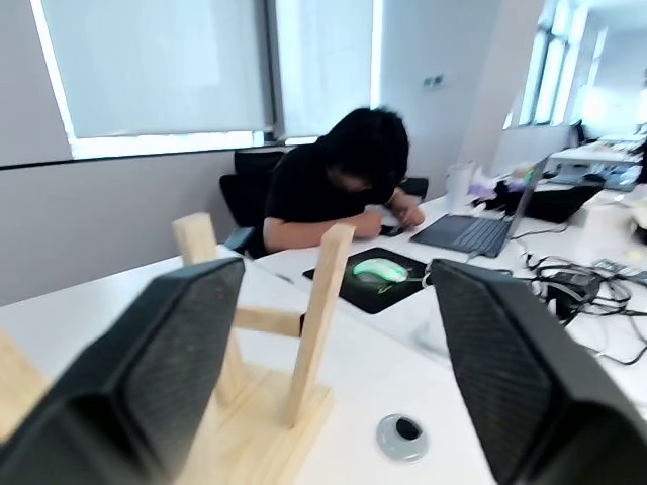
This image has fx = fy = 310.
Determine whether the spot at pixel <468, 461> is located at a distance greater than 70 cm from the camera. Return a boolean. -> false
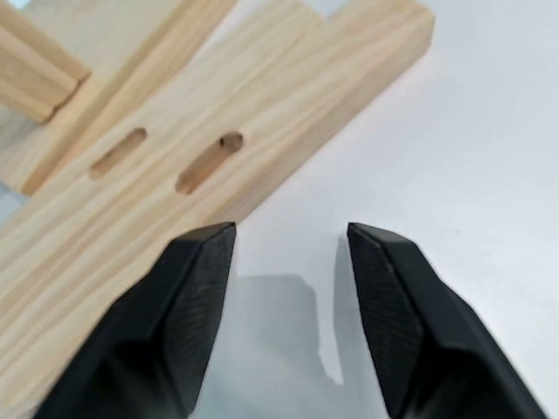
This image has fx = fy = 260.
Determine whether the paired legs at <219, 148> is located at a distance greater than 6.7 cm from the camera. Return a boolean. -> true
